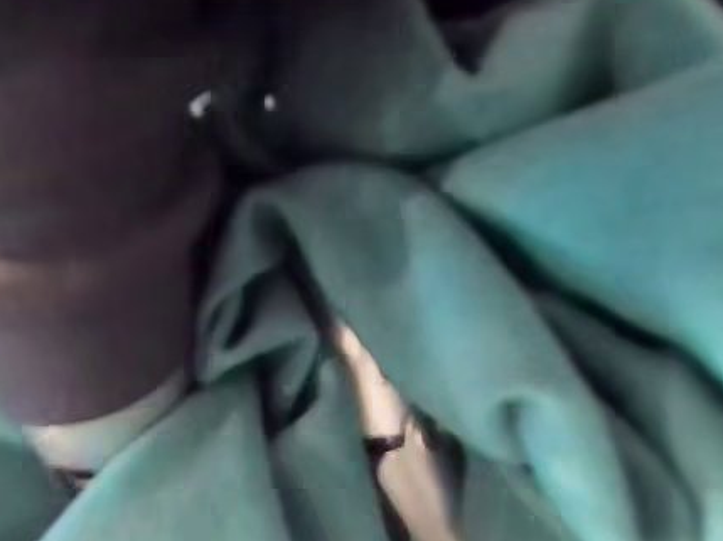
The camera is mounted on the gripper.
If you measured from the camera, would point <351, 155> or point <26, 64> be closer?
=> point <26, 64>
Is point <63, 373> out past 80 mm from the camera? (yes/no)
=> no
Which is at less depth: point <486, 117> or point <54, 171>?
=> point <54, 171>
